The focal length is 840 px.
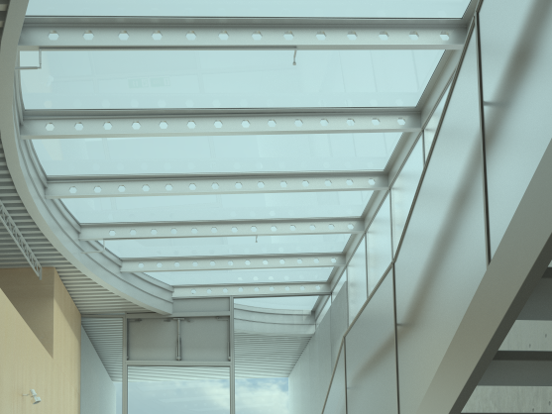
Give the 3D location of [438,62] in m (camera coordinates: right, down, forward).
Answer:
(1.70, -1.44, 9.48)

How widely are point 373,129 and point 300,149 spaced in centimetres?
122

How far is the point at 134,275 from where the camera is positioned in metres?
15.2

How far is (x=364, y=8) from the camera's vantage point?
8.51 m

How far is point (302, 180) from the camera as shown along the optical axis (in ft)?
38.9

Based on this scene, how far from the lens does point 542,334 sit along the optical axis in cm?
623

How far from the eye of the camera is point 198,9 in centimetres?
835

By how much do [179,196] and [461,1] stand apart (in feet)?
16.9

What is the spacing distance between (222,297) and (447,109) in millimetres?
13014

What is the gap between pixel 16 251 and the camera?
1256cm

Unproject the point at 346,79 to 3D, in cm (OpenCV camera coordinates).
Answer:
(76, -128, 966)

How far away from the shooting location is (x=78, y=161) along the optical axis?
36.4ft

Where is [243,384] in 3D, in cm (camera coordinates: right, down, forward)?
(-65, 327, 1581)

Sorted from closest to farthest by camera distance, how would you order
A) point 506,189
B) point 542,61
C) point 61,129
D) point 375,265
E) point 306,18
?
point 542,61 < point 506,189 < point 306,18 < point 61,129 < point 375,265

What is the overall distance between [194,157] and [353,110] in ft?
7.09

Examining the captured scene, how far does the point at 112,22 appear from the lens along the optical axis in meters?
8.43

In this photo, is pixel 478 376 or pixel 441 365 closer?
pixel 478 376

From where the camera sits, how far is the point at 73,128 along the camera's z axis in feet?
32.6

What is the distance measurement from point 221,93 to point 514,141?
7.07m

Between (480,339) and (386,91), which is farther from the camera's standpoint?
(386,91)

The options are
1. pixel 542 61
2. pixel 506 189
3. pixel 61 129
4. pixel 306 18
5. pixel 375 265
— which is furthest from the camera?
pixel 375 265

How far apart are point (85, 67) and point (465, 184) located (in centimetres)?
641
